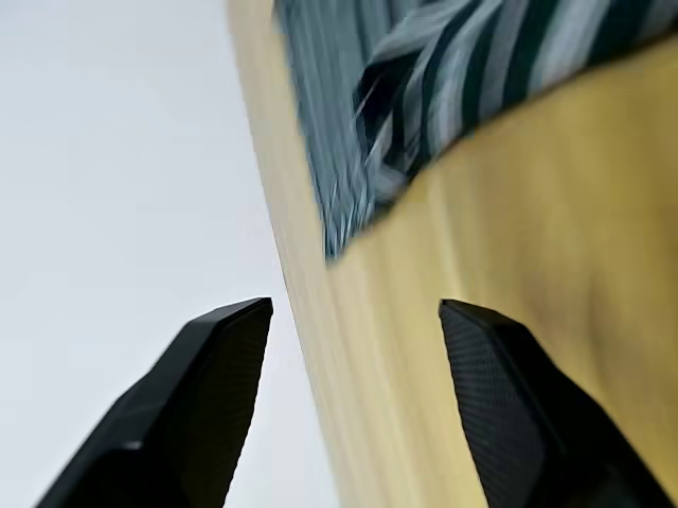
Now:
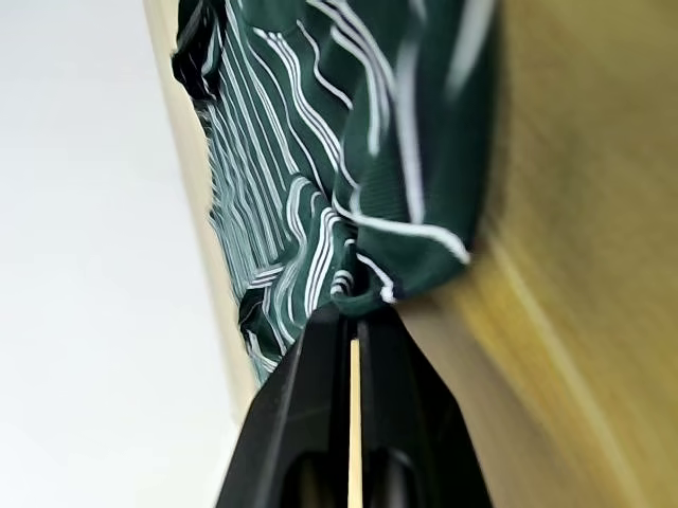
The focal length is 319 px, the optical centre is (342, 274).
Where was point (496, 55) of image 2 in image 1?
moved
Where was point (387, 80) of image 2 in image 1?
out of view
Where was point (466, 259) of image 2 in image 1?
moved
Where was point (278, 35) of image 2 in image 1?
out of view
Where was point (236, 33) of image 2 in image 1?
out of view
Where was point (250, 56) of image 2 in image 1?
out of view
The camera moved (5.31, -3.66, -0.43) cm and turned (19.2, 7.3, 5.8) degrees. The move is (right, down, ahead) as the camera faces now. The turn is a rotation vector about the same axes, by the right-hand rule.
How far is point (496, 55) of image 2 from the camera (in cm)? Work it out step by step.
Same point in image 1: it moved, so can't triangulate
Depth ≈ 6.0 cm
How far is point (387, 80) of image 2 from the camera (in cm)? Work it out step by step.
Same point in image 1: out of view, so can't triangulate
Depth ≈ 7.9 cm
